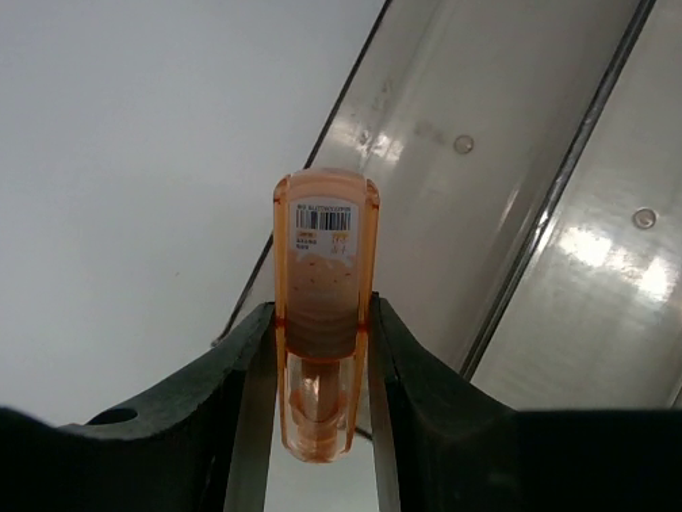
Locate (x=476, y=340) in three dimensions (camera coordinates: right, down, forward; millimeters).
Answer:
(57, 35, 224)

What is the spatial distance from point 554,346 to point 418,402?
0.521ft

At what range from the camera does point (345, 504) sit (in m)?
0.233

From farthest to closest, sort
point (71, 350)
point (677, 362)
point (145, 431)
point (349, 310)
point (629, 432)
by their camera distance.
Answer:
point (71, 350) > point (677, 362) > point (349, 310) > point (145, 431) > point (629, 432)

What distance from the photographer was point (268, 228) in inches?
9.78

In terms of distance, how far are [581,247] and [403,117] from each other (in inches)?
3.68

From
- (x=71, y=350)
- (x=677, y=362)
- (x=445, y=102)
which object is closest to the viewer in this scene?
(x=677, y=362)

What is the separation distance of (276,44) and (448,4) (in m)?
0.082

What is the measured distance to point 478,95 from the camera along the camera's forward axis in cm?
23.1

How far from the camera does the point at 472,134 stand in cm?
23.0

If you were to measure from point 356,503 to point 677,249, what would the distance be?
168mm

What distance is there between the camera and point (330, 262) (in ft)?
0.430

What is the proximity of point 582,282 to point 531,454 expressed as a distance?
20.4 cm

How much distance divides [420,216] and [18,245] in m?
0.209

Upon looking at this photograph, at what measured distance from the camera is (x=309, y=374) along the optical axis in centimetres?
14.2

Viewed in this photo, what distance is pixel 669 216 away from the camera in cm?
21.1

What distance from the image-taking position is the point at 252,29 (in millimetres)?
257

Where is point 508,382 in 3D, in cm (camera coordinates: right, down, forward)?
(6.9, 5.2, 22.1)

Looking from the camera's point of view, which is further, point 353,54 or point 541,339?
point 353,54

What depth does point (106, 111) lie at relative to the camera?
10.70 inches

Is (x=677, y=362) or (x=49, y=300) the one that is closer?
(x=677, y=362)

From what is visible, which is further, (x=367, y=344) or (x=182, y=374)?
(x=367, y=344)

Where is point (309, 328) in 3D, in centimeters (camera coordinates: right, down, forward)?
(-0.8, 1.8, 13.7)
